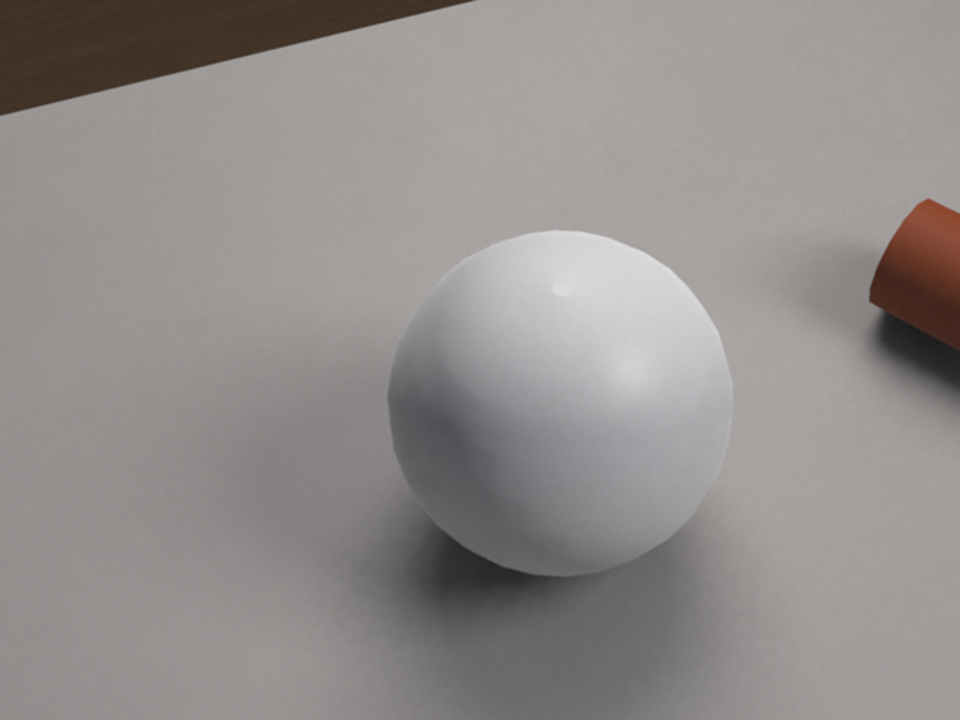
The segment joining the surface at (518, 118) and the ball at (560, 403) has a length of five inches.
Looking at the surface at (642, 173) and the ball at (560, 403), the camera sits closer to the ball at (560, 403).
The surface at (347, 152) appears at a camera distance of fifteen inches.
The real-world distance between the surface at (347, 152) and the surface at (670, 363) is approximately five inches.
